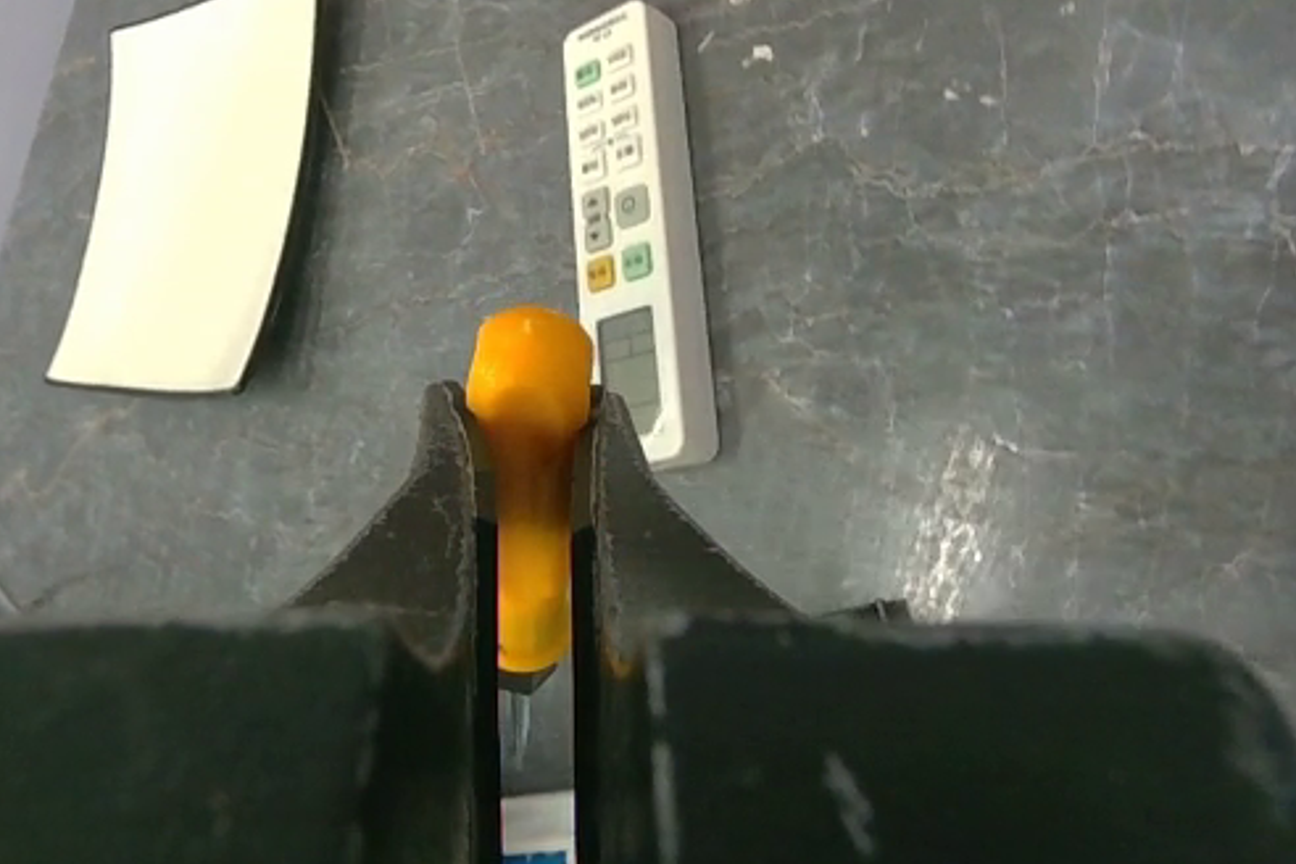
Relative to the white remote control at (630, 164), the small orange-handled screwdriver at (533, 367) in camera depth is closer.
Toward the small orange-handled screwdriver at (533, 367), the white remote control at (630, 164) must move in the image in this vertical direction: down.
